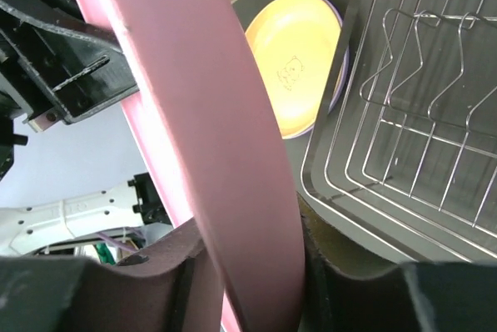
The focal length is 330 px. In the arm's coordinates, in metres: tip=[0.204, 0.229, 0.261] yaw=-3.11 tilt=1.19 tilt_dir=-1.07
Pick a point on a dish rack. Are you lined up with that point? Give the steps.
Dish rack: at (428, 138)
Spot straight below the gripper: (452, 190)
Offset right in the image ≈ -0.019 m
Offset up in the image ≈ 0.053 m
Image right, in the arm's axes = (cos(yaw), sin(yaw)) = (cos(-3.11), sin(-3.11)) = (-1.000, -0.032)
Image up, in the arm's axes = (-sin(yaw), cos(yaw)) = (0.032, -1.000)
Move = offset right × image right + offset up × image up = -0.019 × (-1.000, -0.032) + 0.053 × (0.032, -1.000) = (0.021, -0.052) m
Goal = tip + move = (0.204, 0.229) + (0.021, -0.052) = (0.225, 0.177) m
Length of the move = √(0.021² + (-0.052)²) = 0.056 m
Lined up (within 0.02 m)? 0.056 ≥ 0.02, so no
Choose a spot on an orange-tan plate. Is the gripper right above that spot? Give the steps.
Orange-tan plate: at (293, 35)
Spot straight below the gripper: (452, 190)
Offset right in the image ≈ -0.190 m
Offset up in the image ≈ 0.217 m
Image right, in the arm's axes = (cos(yaw), sin(yaw)) = (cos(-3.11), sin(-3.11)) = (-1.000, -0.032)
Image up, in the arm's axes = (-sin(yaw), cos(yaw)) = (0.032, -1.000)
Move = offset right × image right + offset up × image up = -0.190 × (-1.000, -0.032) + 0.217 × (0.032, -1.000) = (0.197, -0.211) m
Goal = tip + move = (0.204, 0.229) + (0.197, -0.211) = (0.401, 0.018) m
Length of the move = √(0.197² + (-0.211)²) = 0.289 m
Lined up (within 0.02 m)? 0.289 ≥ 0.02, so no
